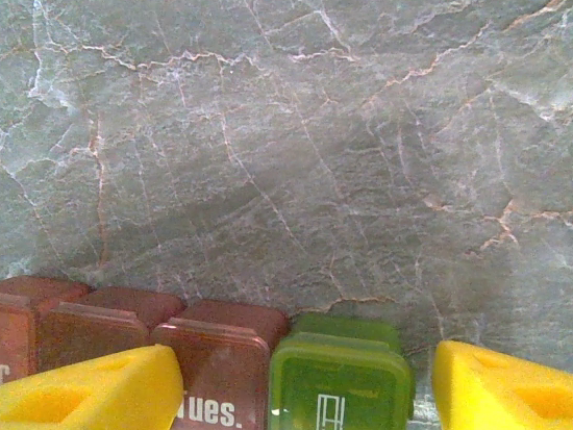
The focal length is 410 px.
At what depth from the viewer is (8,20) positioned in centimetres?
11.6

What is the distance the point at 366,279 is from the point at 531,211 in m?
0.04

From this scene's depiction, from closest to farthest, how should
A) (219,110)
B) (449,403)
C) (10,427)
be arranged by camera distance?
(10,427), (449,403), (219,110)

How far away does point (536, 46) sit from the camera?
0.09 meters

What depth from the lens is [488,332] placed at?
3.88 inches

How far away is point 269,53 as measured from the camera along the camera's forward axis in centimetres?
10.1

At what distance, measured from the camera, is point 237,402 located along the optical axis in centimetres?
9.3

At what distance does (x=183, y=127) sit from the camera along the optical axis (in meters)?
0.11

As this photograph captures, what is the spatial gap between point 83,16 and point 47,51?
1.5cm

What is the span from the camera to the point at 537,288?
95 millimetres

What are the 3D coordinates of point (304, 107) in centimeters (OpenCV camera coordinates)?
(0.5, -2.7, 10.1)

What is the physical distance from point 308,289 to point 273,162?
3.4cm

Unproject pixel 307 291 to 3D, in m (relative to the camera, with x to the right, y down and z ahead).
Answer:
(0.006, 0.020, 0.107)

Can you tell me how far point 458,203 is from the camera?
96 millimetres

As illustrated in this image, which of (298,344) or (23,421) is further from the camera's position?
(298,344)

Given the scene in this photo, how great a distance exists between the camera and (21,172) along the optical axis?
0.399 ft

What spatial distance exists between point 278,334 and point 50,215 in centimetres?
7.7

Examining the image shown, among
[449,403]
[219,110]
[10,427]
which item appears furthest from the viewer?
[219,110]

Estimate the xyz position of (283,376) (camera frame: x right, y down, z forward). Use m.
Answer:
(0.000, 0.034, 0.086)

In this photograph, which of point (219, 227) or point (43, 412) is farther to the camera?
point (219, 227)

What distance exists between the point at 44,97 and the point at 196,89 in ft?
0.15

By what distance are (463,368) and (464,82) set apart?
2.46 inches

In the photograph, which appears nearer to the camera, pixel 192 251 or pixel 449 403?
pixel 449 403
